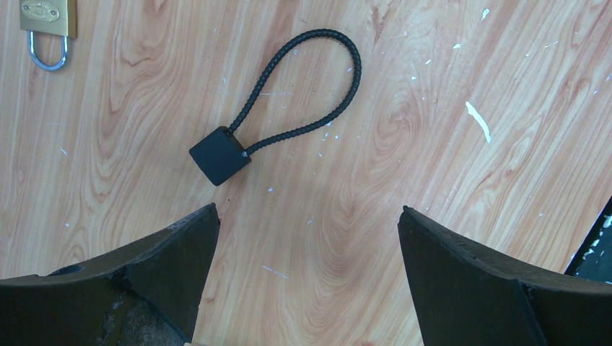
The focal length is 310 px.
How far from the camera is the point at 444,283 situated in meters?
0.098

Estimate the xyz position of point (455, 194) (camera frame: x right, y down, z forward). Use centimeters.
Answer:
(10.8, 1.4, 23.4)

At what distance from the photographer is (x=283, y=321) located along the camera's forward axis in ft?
0.887

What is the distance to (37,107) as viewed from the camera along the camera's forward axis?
9.78 inches

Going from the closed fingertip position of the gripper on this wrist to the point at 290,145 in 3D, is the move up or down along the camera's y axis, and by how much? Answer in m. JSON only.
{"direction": "up", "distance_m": 0.040}

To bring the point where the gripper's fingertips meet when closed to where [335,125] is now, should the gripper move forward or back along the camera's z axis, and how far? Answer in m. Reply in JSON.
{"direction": "forward", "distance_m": 0.082}

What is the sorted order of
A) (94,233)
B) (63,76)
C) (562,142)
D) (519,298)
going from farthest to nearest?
(94,233), (63,76), (562,142), (519,298)

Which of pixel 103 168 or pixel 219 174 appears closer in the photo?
pixel 219 174

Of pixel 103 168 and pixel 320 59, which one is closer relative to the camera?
pixel 320 59

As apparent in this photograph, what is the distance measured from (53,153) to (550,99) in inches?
15.13

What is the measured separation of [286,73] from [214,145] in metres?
0.074

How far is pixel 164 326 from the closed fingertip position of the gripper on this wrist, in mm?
76

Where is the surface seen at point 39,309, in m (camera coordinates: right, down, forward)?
(-0.044, 0.022, 0.050)

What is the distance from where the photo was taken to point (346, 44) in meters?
0.216

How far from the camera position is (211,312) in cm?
27.5

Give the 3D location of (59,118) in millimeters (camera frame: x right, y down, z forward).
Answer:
(-203, -46, 249)

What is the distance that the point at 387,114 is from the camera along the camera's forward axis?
226 mm

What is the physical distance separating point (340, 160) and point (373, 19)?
0.101 metres

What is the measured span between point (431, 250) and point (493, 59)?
0.557 feet

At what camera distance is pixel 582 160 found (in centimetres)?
22.1

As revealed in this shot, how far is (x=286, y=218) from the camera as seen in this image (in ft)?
0.820

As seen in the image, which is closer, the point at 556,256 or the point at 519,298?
the point at 519,298

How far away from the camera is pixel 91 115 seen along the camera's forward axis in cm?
24.6

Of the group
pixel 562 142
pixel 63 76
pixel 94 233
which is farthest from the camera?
pixel 94 233

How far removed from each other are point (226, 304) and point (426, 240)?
0.707ft

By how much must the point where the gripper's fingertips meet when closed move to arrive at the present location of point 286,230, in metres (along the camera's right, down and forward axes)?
(-0.019, 0.026, 0.103)

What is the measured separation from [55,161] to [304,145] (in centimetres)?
20.9
